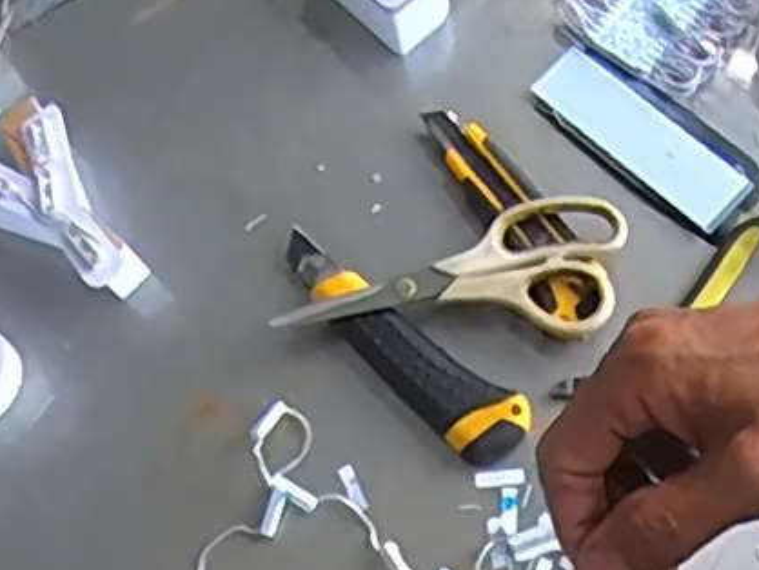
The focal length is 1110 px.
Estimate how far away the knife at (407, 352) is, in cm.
59.1
